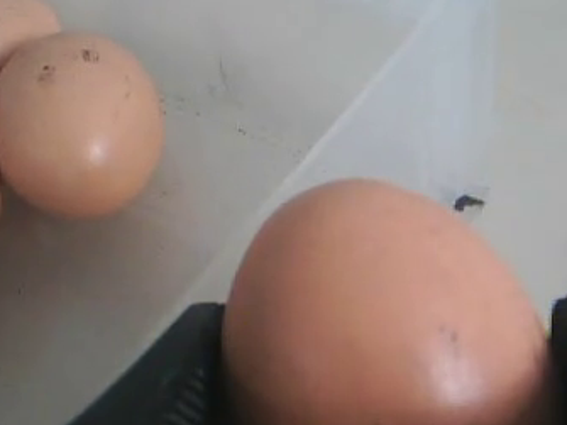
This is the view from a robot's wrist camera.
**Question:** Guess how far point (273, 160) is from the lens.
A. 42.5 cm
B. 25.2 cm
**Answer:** B.

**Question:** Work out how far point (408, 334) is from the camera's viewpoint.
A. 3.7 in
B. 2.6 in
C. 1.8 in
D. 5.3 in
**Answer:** A.

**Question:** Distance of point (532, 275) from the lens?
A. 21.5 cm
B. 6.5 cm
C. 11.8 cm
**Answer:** A.

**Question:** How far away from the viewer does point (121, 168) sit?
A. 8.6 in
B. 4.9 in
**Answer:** A.

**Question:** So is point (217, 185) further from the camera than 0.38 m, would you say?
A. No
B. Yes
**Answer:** A.

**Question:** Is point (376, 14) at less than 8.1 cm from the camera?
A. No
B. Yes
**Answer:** A.

